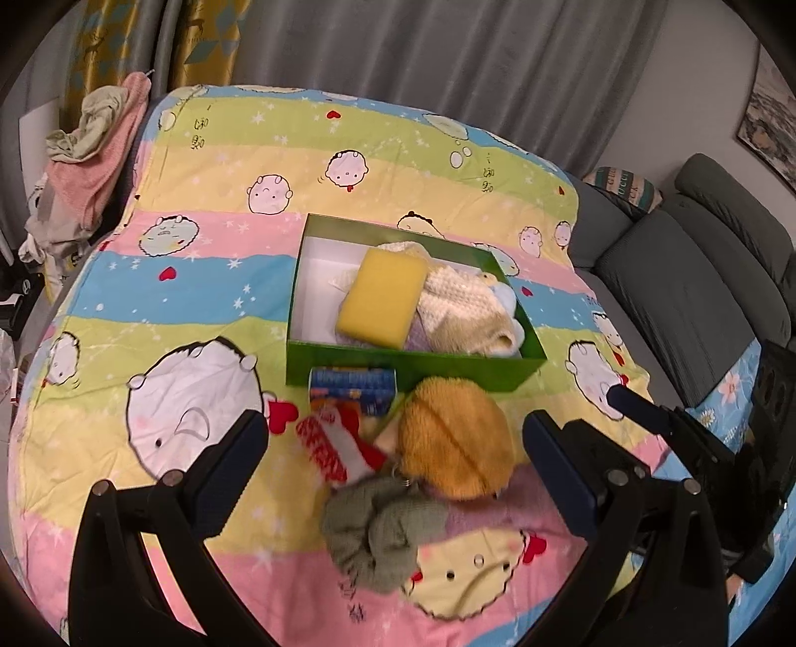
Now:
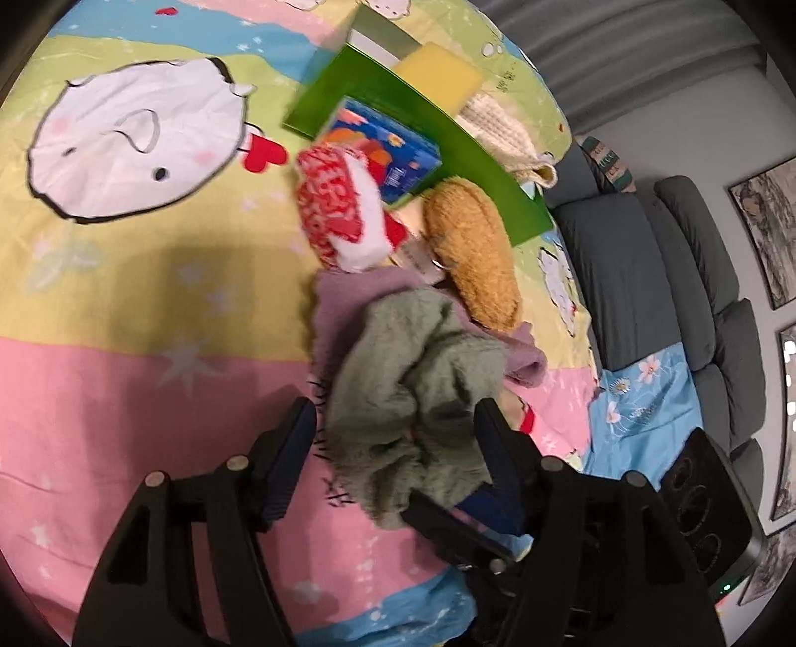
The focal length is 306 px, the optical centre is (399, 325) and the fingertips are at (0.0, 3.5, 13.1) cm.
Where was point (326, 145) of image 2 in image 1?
[309, 416]
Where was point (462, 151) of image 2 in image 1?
[420, 361]
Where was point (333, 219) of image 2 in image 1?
[327, 471]
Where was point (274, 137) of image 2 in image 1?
[284, 397]
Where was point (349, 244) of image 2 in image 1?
[341, 483]
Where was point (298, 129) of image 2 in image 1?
[298, 385]
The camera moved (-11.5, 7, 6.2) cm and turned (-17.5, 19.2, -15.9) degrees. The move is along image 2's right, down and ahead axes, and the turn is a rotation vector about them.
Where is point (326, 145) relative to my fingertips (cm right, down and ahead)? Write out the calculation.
Match in image 1: (309, 416)
Lens distortion: noticeable, but triangulation still works here
Corrected for the turn = (309, 416) rotated by (17.5, -19.2, 15.9) degrees = (173, 280)
Shift in x = 173 - 326 = -153 px
Pixels from centre = 173 - 399 = -226 px
Depth = (focal length · move right - pixels from centre · move ahead) / shift = (306 · (-11.5) - (-226) · 6.2) / (-153) = (-3519 - (-1401.2)) / (-153) = -2117.8 / (-153) = 13.8 cm
Right of the camera ≈ -3.9 cm
Down from the camera ≈ -9.5 cm
Offset = (right, down, depth) - fingertips = (-3.9, -9.5, 13.8) - (0.0, 3.5, 13.1) = (-3.9, -13.0, 0.7) cm
Between the fingers? no
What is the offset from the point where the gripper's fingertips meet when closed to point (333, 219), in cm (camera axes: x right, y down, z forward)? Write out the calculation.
Match in image 1: (327, 471)
Lens distortion: too large to triangulate
Depth by eye ≈ 13.7 cm
Right of the camera ≈ -3.1 cm
Down from the camera ≈ -5.0 cm
Offset = (right, down, depth) - fingertips = (-3.1, -5.0, 13.7) - (0.0, 3.5, 13.1) = (-3.1, -8.5, 0.6) cm
Between the fingers? no
